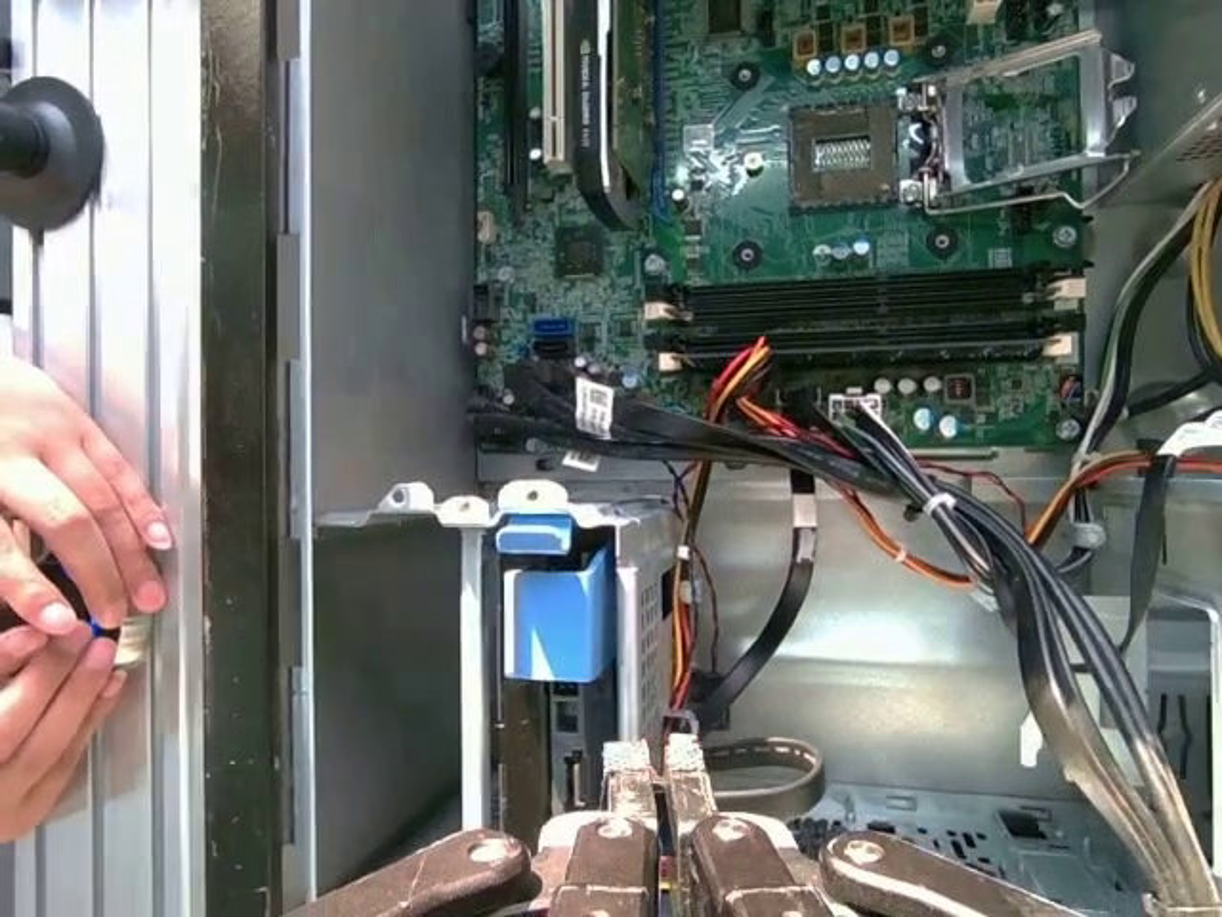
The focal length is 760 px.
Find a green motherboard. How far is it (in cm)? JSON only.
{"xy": [766, 211], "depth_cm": 30.9}
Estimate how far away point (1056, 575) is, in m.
0.220
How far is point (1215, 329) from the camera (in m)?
0.247
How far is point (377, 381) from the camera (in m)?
0.247
